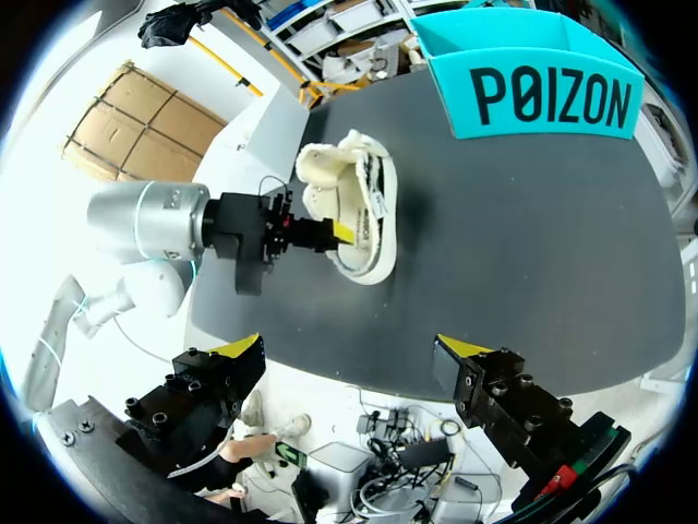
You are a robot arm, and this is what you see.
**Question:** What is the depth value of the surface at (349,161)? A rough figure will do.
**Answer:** 310 mm

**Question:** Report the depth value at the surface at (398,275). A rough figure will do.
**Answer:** 299 mm

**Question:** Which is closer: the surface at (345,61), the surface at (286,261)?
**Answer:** the surface at (286,261)

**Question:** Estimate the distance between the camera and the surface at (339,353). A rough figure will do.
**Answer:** 306 mm

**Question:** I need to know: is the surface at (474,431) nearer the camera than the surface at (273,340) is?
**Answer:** no

